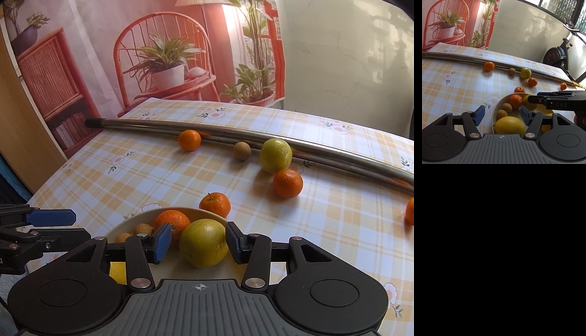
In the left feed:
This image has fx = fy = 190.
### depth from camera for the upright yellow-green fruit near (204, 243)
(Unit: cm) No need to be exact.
Roughly 15 centimeters.

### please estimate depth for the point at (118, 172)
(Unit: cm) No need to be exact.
Roughly 33 centimeters.

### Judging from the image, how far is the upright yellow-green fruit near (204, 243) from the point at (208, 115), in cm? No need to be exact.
Roughly 34 centimeters.

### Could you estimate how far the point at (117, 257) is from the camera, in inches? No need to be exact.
Roughly 3 inches.

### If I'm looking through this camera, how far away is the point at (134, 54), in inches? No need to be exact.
Roughly 24 inches.

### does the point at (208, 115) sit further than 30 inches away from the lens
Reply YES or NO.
NO.

